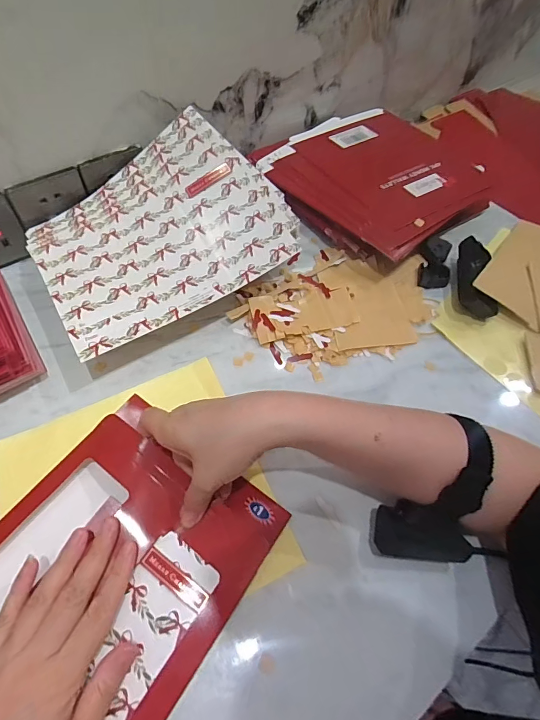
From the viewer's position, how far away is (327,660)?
323 millimetres

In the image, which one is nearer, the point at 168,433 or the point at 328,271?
the point at 168,433

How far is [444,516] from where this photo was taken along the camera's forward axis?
1.071 ft

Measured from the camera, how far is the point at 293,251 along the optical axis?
442mm

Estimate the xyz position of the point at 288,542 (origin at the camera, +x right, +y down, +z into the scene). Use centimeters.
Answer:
(1.4, 15.0, 35.7)

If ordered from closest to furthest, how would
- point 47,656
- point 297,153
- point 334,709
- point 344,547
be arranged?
point 47,656 < point 334,709 < point 344,547 < point 297,153

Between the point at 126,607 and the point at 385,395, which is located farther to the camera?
the point at 385,395

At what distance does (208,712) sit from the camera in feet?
0.99

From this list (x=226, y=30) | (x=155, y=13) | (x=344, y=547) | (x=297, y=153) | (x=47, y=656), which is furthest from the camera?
(x=297, y=153)

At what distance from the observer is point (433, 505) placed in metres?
0.33

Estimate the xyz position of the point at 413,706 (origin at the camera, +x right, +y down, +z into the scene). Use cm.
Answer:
(10.0, 23.9, 31.2)

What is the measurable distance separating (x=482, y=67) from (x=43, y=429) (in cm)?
106.2

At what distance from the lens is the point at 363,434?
0.30 meters

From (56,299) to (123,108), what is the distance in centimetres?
23.8

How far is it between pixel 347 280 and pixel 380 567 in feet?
1.01

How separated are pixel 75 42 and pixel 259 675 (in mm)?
580

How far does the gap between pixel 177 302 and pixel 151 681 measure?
1.006 ft

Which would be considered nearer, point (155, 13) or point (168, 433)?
point (168, 433)

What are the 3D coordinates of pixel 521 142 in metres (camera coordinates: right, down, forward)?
(0.584, -0.512, 0.913)

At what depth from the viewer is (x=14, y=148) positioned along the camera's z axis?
1.316 ft

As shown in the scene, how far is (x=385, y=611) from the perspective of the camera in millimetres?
341

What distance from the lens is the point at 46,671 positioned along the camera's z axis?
27.3cm

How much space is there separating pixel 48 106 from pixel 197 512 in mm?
433
